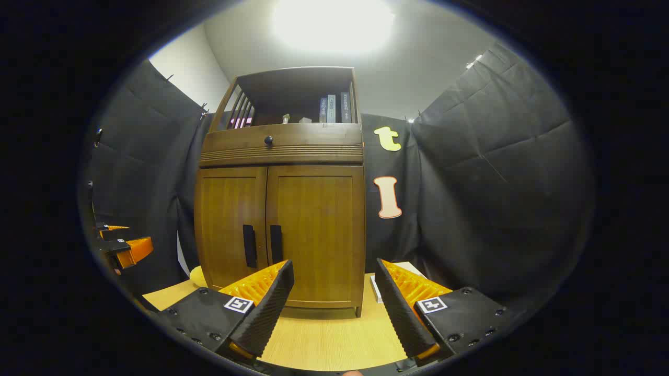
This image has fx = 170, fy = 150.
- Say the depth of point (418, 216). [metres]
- Point (418, 216) sits about 1.035 m away.
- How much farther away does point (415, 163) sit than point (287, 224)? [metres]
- About 0.683 m further away.
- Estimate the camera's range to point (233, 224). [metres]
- Maybe 0.439 m.
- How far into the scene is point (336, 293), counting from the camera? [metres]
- I'd estimate 0.417 m.
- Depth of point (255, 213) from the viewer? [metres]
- 0.442 m.
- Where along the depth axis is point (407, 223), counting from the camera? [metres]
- I'd say 1.082 m.
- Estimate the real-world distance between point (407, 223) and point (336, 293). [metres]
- Approximately 0.839 m.
